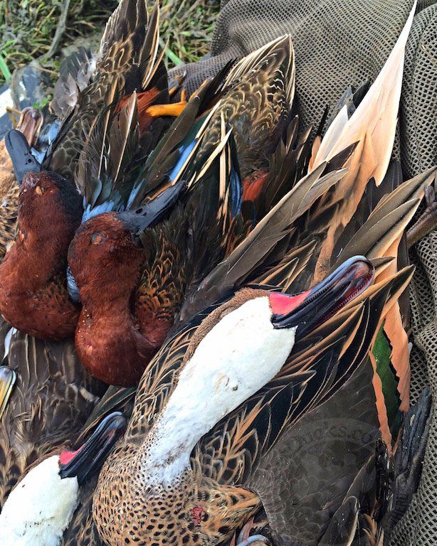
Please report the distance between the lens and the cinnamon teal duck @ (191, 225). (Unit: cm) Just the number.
45.7

